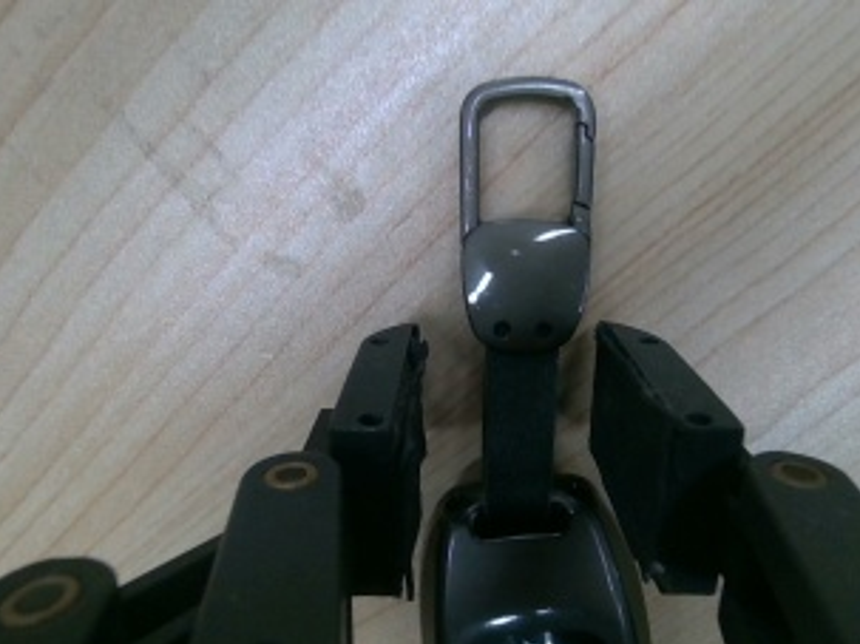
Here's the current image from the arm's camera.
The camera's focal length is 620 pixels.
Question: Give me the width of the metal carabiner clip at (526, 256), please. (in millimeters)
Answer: 21 millimeters

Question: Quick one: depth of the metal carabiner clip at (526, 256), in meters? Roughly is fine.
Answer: 0.08 meters

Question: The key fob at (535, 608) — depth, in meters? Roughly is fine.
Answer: 0.08 meters

